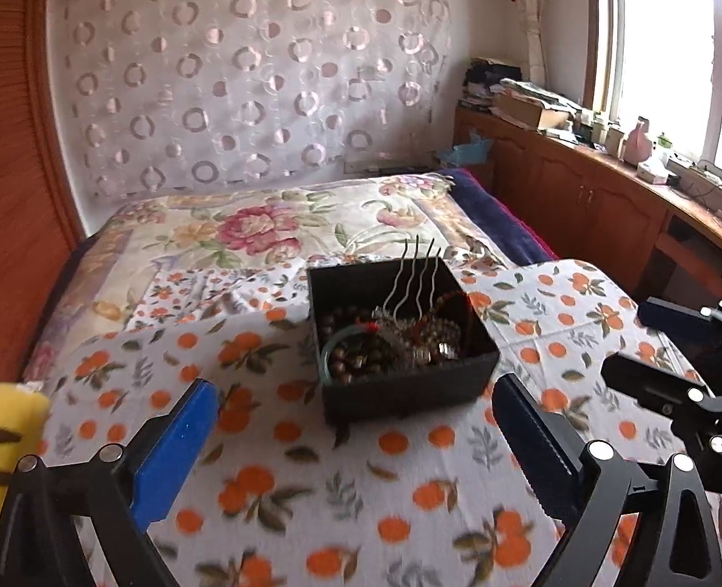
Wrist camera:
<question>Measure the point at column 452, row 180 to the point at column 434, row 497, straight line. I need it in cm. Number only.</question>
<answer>131.3</answer>
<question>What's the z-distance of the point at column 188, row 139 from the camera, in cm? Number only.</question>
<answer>161.5</answer>
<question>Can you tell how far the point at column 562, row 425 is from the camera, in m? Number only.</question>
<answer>0.078</answer>
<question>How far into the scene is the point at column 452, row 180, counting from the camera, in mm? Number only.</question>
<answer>1319</answer>
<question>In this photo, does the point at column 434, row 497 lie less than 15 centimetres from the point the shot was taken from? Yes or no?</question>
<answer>no</answer>
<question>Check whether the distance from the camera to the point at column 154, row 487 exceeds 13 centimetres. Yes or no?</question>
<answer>no</answer>
